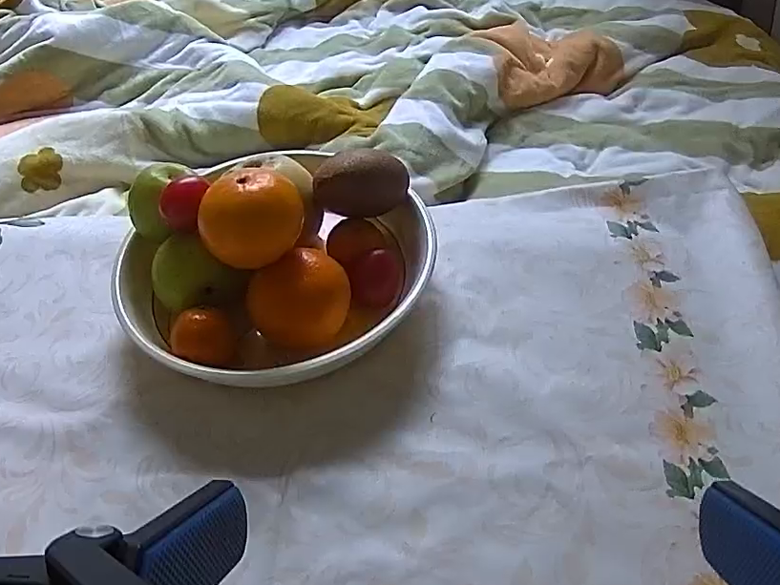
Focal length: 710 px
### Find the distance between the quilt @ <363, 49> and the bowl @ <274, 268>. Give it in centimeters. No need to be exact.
73

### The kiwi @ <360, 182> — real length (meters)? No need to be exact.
0.06

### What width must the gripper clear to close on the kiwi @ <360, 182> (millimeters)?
40

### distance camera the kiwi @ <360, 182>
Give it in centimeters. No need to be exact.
39

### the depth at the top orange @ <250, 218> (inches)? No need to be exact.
13

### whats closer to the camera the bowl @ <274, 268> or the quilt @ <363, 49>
bowl

